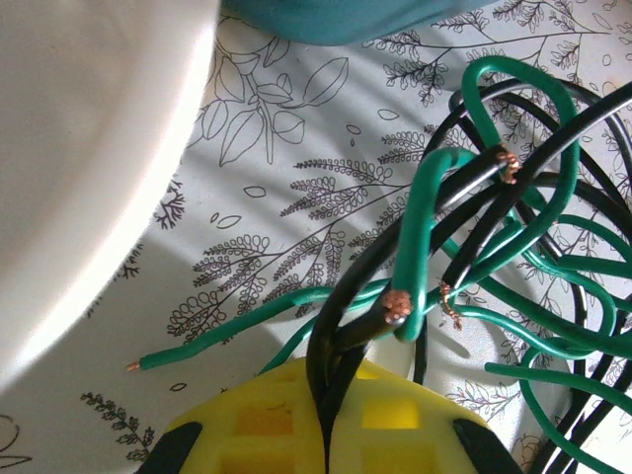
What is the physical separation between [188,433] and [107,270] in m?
0.04

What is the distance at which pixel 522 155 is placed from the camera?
13.2cm

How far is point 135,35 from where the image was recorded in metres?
0.09

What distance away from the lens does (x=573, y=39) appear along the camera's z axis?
0.15 m

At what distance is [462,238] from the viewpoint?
0.12 metres

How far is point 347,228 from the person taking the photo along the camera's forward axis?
0.10 metres

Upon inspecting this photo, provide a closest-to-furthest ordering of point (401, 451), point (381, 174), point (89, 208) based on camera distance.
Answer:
point (401, 451) < point (89, 208) < point (381, 174)

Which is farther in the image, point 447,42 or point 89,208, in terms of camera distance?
point 447,42

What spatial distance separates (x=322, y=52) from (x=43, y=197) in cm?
7.9

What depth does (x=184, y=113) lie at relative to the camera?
0.09m

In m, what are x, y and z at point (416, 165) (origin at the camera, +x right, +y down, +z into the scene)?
(0.029, -0.022, 0.116)

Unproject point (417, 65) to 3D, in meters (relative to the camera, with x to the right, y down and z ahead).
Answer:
(0.031, -0.054, 0.121)

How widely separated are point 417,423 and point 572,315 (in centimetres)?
9.5

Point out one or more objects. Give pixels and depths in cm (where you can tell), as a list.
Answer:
- black cable (341,331)
- white tray (90,148): 8.3 cm
- green cable (420,227)

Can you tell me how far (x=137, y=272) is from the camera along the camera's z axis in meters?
0.09

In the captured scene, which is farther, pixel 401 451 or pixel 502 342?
pixel 502 342

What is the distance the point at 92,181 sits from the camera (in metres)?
0.08

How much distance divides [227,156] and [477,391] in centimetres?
9.7
